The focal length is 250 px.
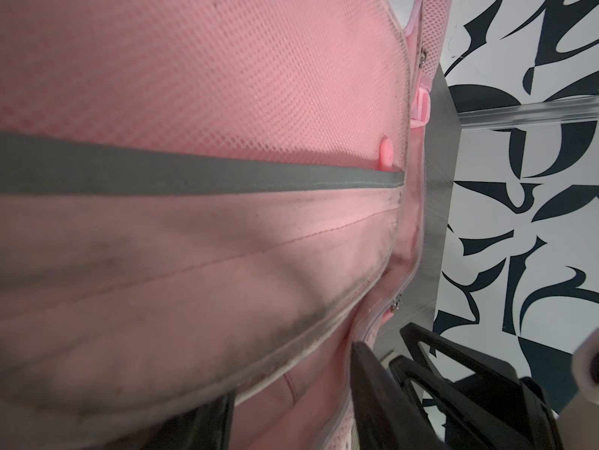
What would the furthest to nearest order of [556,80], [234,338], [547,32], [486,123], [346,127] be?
[486,123]
[556,80]
[547,32]
[346,127]
[234,338]

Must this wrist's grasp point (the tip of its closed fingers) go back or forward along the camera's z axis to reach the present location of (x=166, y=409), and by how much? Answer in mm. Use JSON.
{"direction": "back", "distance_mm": 32}

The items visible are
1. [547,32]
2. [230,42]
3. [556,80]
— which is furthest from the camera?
[556,80]

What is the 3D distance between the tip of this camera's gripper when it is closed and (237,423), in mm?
30

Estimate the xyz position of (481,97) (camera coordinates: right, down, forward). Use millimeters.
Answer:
(420, -276, 590)

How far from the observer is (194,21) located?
54 mm

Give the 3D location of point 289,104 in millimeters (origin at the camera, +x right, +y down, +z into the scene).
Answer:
(-3, -35, 77)

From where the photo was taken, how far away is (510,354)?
60.3cm

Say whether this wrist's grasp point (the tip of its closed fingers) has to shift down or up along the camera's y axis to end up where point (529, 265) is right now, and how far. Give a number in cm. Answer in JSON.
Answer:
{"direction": "down", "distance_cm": 3.7}

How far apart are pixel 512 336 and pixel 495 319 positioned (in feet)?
0.133

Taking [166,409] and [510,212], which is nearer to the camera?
[166,409]

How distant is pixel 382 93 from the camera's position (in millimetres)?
128

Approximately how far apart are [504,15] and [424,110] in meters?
0.351

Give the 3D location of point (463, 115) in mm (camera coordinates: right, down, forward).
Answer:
(427, -268, 666)

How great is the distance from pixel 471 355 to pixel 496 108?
0.652 m

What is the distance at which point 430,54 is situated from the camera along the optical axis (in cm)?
18.5

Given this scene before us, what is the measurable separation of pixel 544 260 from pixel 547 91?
0.338m

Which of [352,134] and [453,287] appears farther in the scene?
[453,287]

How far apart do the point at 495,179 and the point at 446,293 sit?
29.4 cm

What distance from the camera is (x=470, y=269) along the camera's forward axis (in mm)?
660

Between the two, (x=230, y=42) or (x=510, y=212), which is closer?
(x=230, y=42)

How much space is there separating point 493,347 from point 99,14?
818 millimetres

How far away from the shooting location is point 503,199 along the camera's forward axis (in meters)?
0.631

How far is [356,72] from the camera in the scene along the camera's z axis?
0.348ft

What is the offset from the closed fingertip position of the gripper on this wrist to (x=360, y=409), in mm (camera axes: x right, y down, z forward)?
(24, 8, -12)

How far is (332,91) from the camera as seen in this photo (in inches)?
3.70

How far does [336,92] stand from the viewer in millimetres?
96
